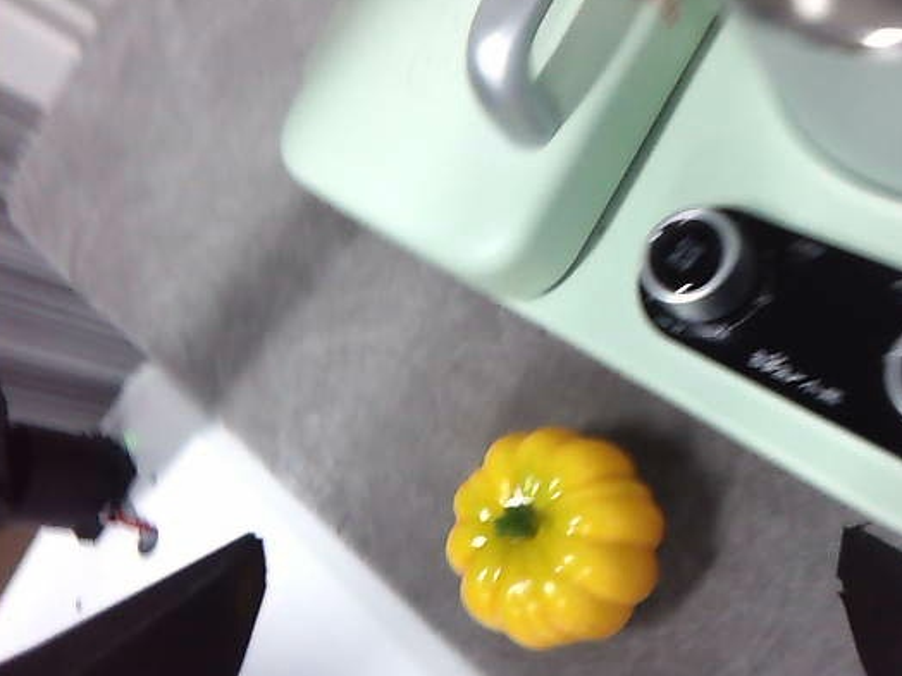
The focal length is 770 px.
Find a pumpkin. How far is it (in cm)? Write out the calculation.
Pixel: (555, 537)
Edges: (555, 429), (555, 645)
Apparent size = 645 - 429 = 216 px
Actual size ≈ 7.7 cm
Distance = focal length × actual size / apparent size = 770 × 7.7 / 216 = 27.4 cm
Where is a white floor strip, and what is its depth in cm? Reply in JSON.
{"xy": [333, 651], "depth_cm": 37.3}
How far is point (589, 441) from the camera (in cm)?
28.8
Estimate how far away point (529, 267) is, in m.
0.279
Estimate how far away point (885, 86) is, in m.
0.178
